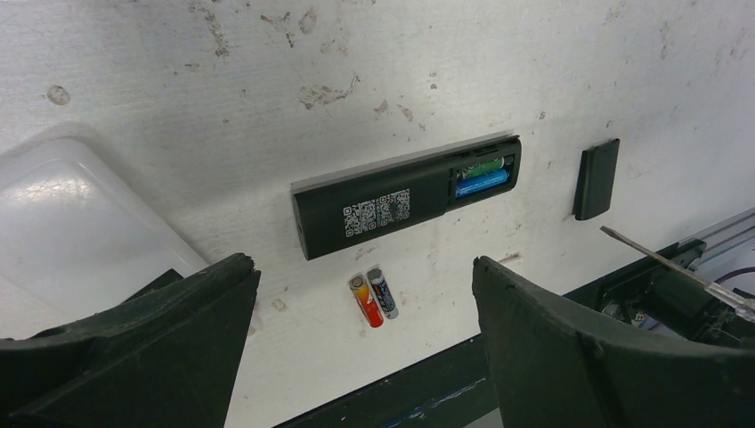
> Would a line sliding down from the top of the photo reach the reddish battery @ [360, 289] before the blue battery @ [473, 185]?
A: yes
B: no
B
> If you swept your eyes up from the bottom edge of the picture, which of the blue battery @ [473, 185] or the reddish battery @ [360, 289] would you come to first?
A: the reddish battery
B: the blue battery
A
